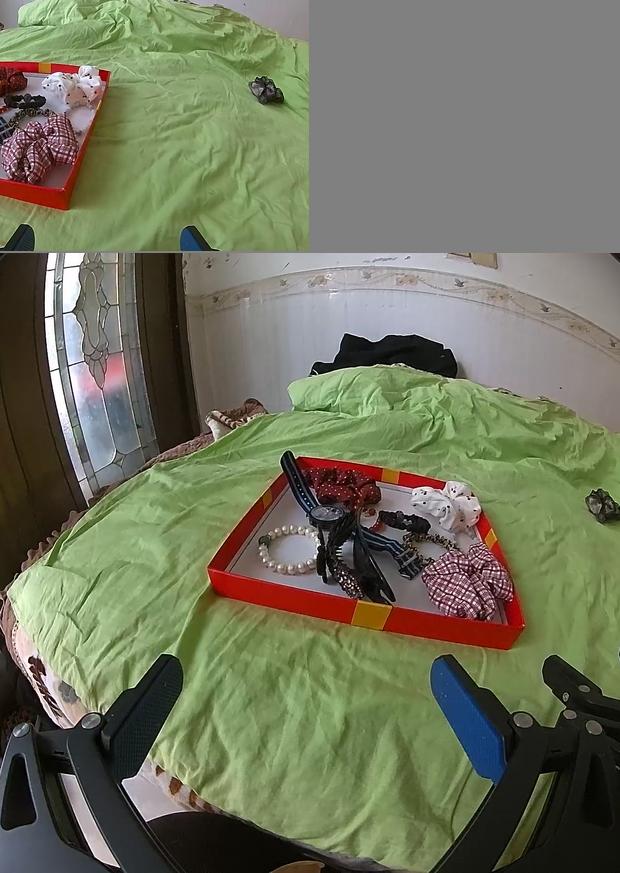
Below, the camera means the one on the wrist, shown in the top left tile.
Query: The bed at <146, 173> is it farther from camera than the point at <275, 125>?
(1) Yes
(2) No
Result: 2
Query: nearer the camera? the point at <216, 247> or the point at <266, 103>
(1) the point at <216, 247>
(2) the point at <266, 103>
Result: 1
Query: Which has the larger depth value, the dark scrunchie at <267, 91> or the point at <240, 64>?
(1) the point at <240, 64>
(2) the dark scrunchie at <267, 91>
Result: 1
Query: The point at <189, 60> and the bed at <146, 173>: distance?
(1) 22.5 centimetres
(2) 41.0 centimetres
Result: 2
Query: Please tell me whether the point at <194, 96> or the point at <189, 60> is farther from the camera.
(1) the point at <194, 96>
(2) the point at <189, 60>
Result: 2
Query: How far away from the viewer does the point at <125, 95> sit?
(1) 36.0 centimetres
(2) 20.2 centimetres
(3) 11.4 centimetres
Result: 1
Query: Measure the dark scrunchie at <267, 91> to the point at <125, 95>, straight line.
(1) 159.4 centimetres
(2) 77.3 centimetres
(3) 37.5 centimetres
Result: 3
